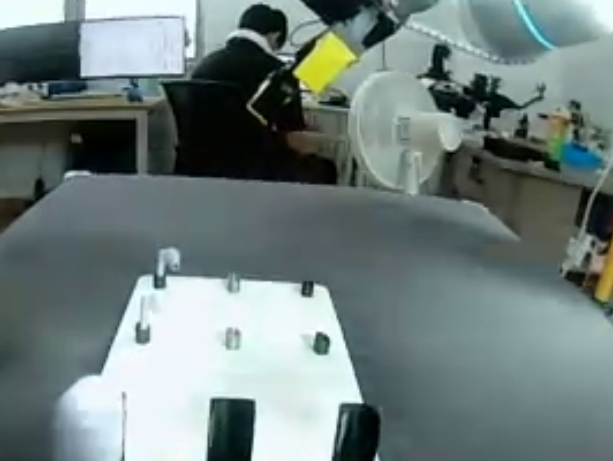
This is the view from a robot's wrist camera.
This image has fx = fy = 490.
Which is nearer to the camera, would you say: the spot at [397, 67] or the case near [86, 441]?
(A) the case near [86, 441]
(B) the spot at [397, 67]
A
camera to the spot at [404, 213] distance pls
(A) 17.3 in
(B) 27.0 in
B
How far is the spot at [542, 190] from me, looking through this camera?
(A) 36.2 in
(B) 61.1 in
B
From this vantage point, how far off is the spot at [178, 84]?
(A) 67.2 in
(B) 24.4 in
(C) 40.5 in
A
how far is it the case near [86, 441] to the spot at [286, 185]
(A) 24.1 in
(B) 17.2 in
(C) 33.9 in
(D) 12.2 in
A
If I'm looking through this camera, how far away is the spot at [427, 84]?
(A) 126.1 in
(B) 229.0 in
(C) 69.4 in
C
What's the z-distance of the spot at [286, 185] from the camera?
(A) 62.3 in
(B) 29.5 in
(C) 13.9 in
(D) 6.6 in
B
What is the Euclidean distance between the spot at [404, 213] and the spot at [397, 67]?
(A) 90.0 in
(B) 169.7 in
A
